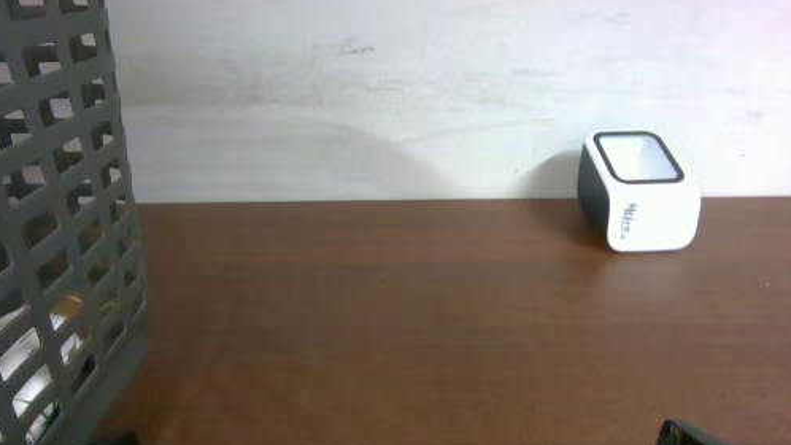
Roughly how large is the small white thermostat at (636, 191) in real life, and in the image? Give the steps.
True span ≈ 12.1 cm
Edges: (578, 191), (698, 191)
Apparent span = 698 - 578 = 120 px
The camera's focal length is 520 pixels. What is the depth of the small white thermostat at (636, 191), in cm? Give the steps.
Distance = focal length · true span / apparent span = 520 · 12.1 / 120 = 52.4 cm
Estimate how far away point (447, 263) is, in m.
0.493
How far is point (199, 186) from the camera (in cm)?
62.7
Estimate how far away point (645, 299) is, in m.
0.436
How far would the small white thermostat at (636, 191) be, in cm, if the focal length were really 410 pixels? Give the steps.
Distance = focal length · true span / apparent span = 410 · 12.1 / 120 = 41.3 cm
